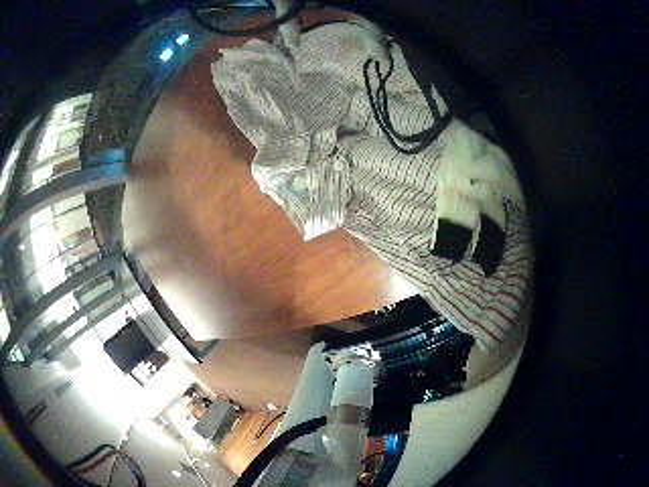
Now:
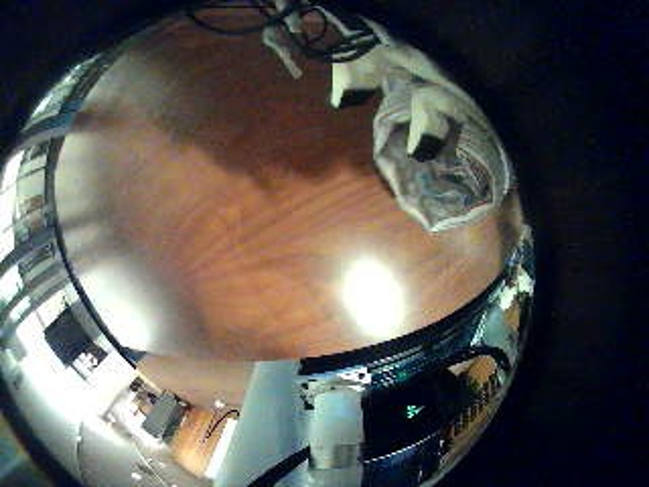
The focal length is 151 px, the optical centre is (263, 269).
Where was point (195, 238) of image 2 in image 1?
[250, 267]
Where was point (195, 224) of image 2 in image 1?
[249, 261]
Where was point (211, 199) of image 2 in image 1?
[255, 252]
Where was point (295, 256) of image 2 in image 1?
[291, 271]
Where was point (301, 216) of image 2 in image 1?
[289, 255]
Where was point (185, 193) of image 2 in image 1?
[243, 249]
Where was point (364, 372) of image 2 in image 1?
[369, 348]
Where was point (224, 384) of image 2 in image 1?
[275, 385]
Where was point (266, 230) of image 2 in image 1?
[278, 262]
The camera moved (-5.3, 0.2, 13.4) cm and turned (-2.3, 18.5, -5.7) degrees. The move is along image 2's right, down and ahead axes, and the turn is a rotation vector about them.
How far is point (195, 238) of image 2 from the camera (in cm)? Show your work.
In image 1: (250, 267)
Lens distortion: small
Without the rotation = (250, 267) rotated by (2.3, -18.5, 5.7) degrees = (198, 256)
Disparity in y = 256 − 238 = 18 px
Pixels from centre = 256 − 269 = -13 px
Depth = (focal length × move down − pixels from centre × move ahead) / disparity = (151 × 0.2 − (-13) × 13.4) / 18 = (30.2 − (-174.2)) / 18 = 204.4 / 18 = 11.4 cm
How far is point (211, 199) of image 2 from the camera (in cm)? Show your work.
In image 1: (255, 252)
Lens distortion: small
Without the rotation = (255, 252) rotated by (2.3, -18.5, 5.7) degrees = (206, 241)
Disparity in y = 241 − 199 = 42 px
Pixels from centre = 241 − 269 = -28 px
Depth = (focal length × move down − pixels from centre × move ahead) / disparity = (151 × 0.2 − (-28) × 13.4) / 42 = (30.2 − (-375.2)) / 42 = 405.4 / 42 = 9.7 cm
